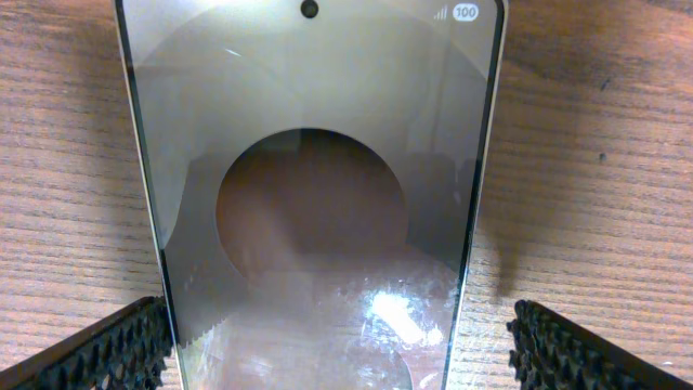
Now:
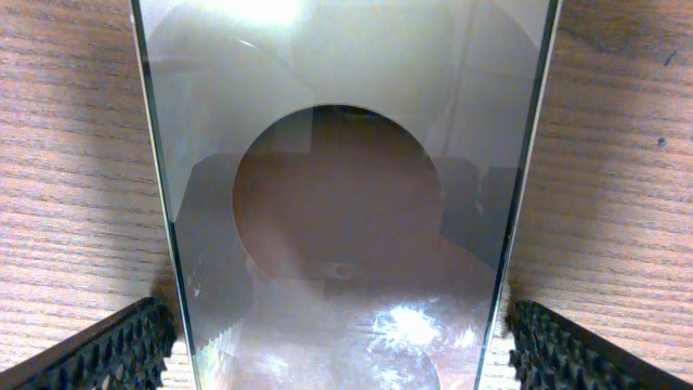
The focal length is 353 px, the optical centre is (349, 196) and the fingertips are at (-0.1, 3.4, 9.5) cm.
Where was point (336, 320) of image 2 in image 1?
[313, 322]
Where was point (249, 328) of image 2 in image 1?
[233, 331]
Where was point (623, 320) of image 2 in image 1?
[577, 317]
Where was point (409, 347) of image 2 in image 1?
[382, 346]
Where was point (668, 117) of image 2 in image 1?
[607, 135]
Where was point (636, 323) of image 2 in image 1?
[589, 319]
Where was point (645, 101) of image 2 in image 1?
[587, 121]
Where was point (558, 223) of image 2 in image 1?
[515, 230]
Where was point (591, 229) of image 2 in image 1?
[546, 235]
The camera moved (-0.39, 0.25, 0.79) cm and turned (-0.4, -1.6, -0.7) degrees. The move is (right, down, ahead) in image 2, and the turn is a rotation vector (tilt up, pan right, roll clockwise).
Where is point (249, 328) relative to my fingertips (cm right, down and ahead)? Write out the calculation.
Match in image 1: (233, 331)
Lens distortion: small
Corrected for the turn = (233, 331) rotated by (0.4, 1.6, 0.7) degrees = (243, 326)
Disparity in x = 243 - 249 = -6 px, too small to triangulate
Estimated depth: about 9.1 cm
Right of the camera = (x - centre x) * depth / focal length = (249 - 349) * 9.1 / 353 = -2.6 cm
Down from the camera = (y - centre y) * depth / focal length = (328 - 196) * 9.1 / 353 = 3.4 cm
Offset = (right, down, depth) - fingertips = (-2.6, 3.4, 9.1) - (-0.1, 3.4, 9.5) = (-2.5, 0.0, -0.4) cm
Is that point where the fingertips would close? maybe
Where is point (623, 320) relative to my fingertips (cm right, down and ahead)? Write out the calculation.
Match in image 1: (577, 317)
Lens distortion: small
Corrected for the turn = (577, 317) rotated by (0.4, 1.6, 0.7) degrees = (589, 319)
Disparity in x = 589 - 623 = -34 px
Pixels from centre = 589 - 349 = 240 px
Depth = (focal length * move right - pixels from centre * move ahead) / disparity = (353 * (-0.39) - 240 * 0.79) / (-34) = (-137.67 - 189.6) / (-34) = -327.27 / (-34) = 9.6 cm
Right of the camera = (x - centre x) * depth / focal length = (623 - 349) * 9.6 / 353 = 7.5 cm
Down from the camera = (y - centre y) * depth / focal length = (320 - 196) * 9.6 / 353 = 3.4 cm
Offset = (right, down, depth) - fingertips = (7.5, 3.4, 9.6) - (-0.1, 3.4, 9.5) = (7.6, 0.0, 0.1) cm
Is that point where the fingertips would close? no
